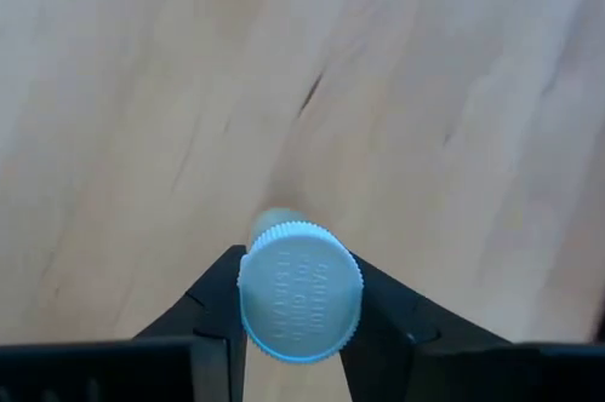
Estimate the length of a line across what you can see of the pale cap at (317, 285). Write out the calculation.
Actual size ≈ 2.5 cm
Opposite edges: (238, 285), (363, 285)
Apparent size = 363 - 238 = 125 px
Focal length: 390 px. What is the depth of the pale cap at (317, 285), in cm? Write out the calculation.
Distance from the camera = focal length * actual size / apparent size = 390 * 2.5 / 125 = 7.8 cm
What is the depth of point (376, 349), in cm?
7.2
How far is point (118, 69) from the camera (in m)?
0.222
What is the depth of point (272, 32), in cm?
23.2
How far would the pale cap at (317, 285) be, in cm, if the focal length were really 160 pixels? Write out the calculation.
Distance from the camera = focal length * actual size / apparent size = 160 * 2.5 / 125 = 3.2 cm
